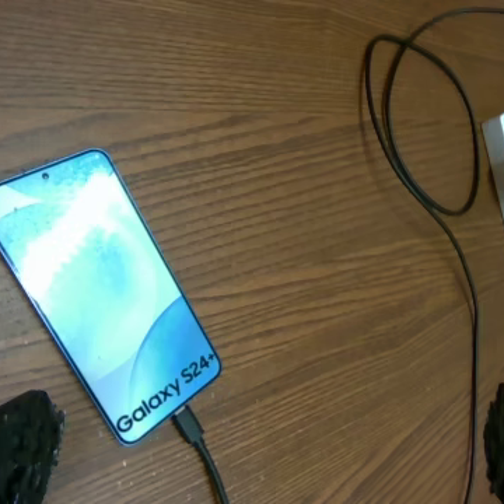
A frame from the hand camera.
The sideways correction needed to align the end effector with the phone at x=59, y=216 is 118 millimeters to the left.
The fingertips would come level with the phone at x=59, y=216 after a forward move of 159 millimeters.
